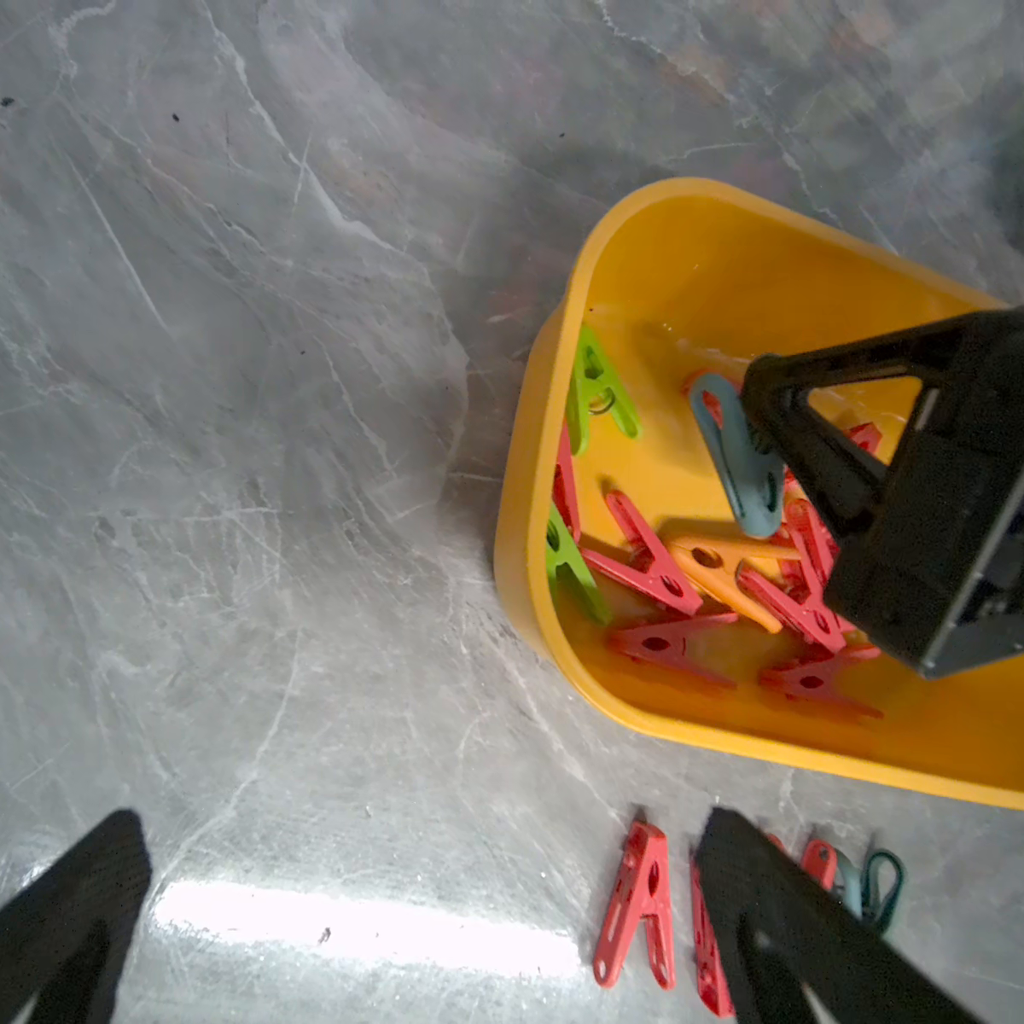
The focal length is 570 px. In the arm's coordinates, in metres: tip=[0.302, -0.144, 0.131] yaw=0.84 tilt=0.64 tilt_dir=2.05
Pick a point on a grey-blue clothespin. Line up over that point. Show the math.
Grey-blue clothespin: pixel (741, 480)
Going straight down, the gripper lands at: (352, 704)
Offset right in the picture ≈ 0.129 m
Offset up in the picture ≈ 0.074 m
Picture right, in the arm's axes = (cos(yaw), sin(yaw)) = (cos(0.84), sin(0.84)) = (0.667, 0.745)
Picture up, in the arm's axes = (-sin(yaw), cos(yaw)) = (-0.745, 0.667)
Move = offset right × picture right + offset up × picture up = 0.129 × (0.667, 0.745) + 0.074 × (-0.745, 0.667) = (0.031, 0.145) m
Target = tip + move = (0.302, -0.144) + (0.031, 0.145) = (0.333, 0.001) m
Length of the move = √(0.031² + 0.145²) = 0.148 m
Lined up before moving (within 0.02 m)? 0.148 ≥ 0.02, so no
